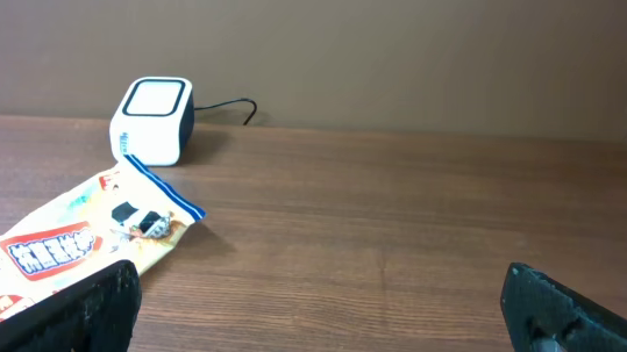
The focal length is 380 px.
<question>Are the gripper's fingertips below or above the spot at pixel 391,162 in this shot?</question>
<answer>below</answer>
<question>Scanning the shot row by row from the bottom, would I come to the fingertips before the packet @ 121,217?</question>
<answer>yes</answer>
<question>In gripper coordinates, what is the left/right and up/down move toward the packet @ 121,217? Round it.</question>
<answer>left by 18 cm, down by 13 cm</answer>
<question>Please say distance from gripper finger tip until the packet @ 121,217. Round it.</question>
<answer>around 30 cm</answer>
